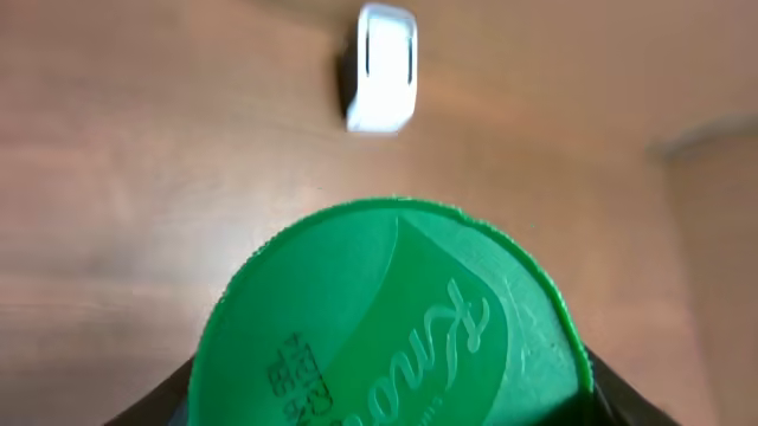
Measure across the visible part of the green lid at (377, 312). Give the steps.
Physical size ≈ 6.3 cm
Edge pixels: (212, 312), (567, 312)
Size in pixels = 567 - 212 = 355 px
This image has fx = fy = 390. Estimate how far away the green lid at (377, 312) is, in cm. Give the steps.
Depth = focal length × physical size / size in pixels = 390 × 6.3 / 355 = 6.9 cm
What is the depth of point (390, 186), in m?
0.53
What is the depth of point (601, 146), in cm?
82.0
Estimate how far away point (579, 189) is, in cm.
74.5
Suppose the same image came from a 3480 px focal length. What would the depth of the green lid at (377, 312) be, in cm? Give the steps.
Depth = focal length × physical size / size in pixels = 3480 × 6.3 / 355 = 61.8 cm
